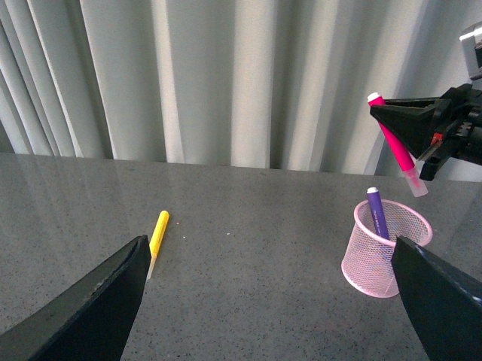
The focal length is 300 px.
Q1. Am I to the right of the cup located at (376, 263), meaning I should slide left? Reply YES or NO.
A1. NO.

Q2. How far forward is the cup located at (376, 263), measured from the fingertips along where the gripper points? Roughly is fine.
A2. 7 inches.

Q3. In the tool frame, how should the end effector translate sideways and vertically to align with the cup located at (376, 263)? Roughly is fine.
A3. Right 6 inches and down 7 inches.

